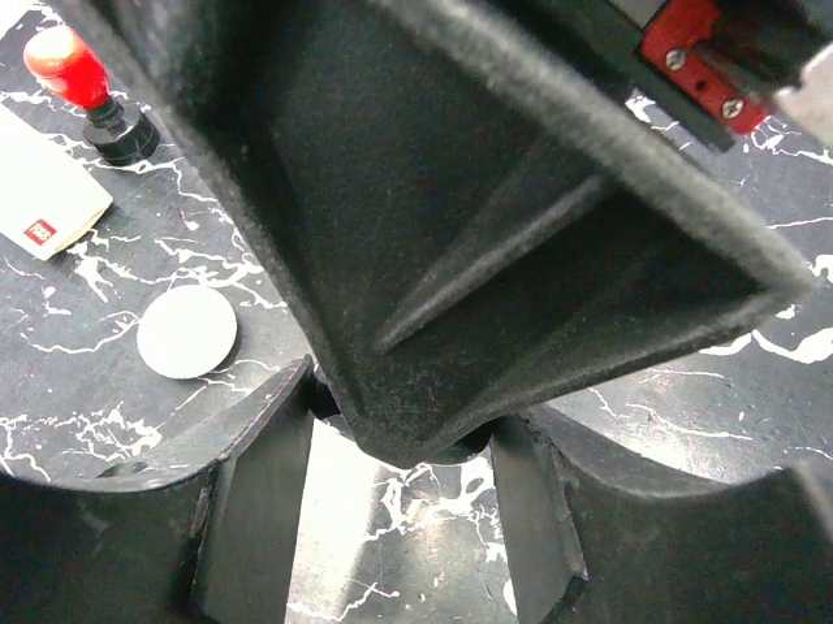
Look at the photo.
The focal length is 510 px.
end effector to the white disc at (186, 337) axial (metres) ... 0.075
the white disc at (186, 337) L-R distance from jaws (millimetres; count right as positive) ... -111
